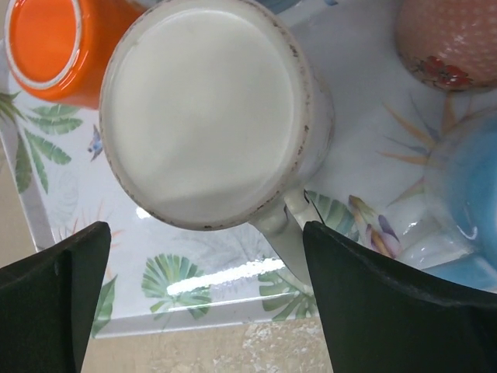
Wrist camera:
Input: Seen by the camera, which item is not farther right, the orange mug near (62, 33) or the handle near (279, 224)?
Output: the orange mug
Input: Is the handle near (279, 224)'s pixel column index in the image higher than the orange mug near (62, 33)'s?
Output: yes
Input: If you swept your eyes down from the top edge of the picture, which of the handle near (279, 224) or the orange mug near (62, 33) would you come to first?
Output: the orange mug
